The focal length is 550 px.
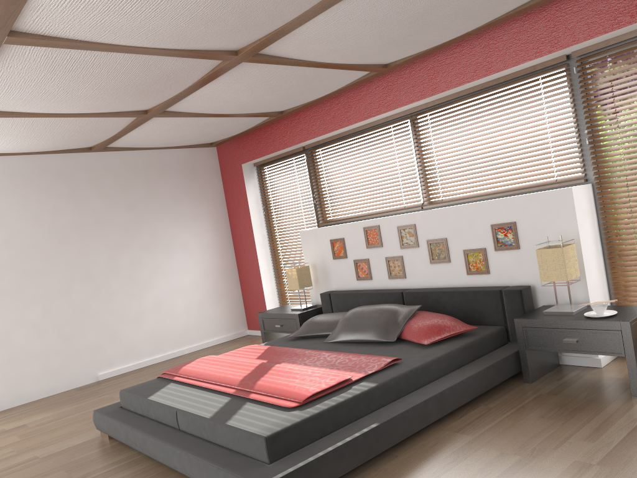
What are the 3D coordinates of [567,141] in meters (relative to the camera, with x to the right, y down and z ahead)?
(1.75, -0.68, 3.88)

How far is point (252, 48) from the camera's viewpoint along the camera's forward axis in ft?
11.1

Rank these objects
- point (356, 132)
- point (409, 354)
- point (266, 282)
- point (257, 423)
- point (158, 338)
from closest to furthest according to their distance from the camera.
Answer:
point (257, 423), point (409, 354), point (356, 132), point (158, 338), point (266, 282)

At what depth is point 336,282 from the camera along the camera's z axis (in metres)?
5.48

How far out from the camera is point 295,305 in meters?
5.93

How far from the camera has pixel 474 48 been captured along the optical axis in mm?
4102

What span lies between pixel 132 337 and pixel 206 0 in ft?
14.7

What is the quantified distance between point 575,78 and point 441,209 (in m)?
1.32

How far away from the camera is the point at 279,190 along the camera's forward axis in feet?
21.0

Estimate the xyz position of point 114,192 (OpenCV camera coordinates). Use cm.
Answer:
(-226, -51, 610)

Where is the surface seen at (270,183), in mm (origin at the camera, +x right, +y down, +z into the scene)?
(-573, -662, 6638)

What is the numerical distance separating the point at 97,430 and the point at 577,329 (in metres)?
3.41

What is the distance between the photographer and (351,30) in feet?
10.7

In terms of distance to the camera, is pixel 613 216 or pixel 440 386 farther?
pixel 613 216

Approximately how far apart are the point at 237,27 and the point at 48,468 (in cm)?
293

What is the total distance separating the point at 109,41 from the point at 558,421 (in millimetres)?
3094

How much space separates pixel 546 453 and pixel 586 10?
268cm

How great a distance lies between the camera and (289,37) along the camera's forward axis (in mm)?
3306

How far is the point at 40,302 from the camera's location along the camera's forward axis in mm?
5529

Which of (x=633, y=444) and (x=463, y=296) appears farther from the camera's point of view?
(x=463, y=296)

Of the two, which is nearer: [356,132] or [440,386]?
[440,386]

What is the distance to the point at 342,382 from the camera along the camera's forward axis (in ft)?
10.2

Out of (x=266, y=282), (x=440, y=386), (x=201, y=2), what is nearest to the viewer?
(x=201, y=2)
